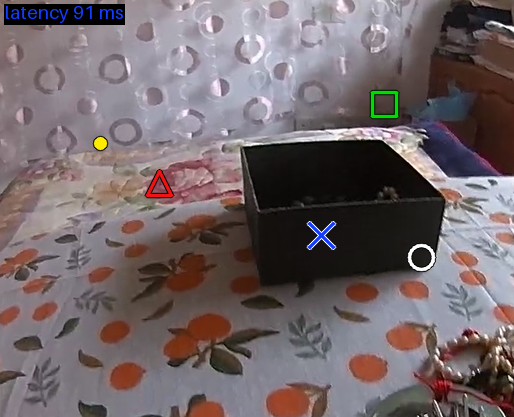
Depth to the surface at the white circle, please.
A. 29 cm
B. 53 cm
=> A
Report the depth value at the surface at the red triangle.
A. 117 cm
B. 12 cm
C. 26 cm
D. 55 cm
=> A
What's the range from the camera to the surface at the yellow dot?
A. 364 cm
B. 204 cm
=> B
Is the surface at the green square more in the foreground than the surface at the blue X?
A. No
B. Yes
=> A
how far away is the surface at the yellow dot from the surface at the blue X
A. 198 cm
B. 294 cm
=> A
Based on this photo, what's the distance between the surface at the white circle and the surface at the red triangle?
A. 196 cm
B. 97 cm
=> B
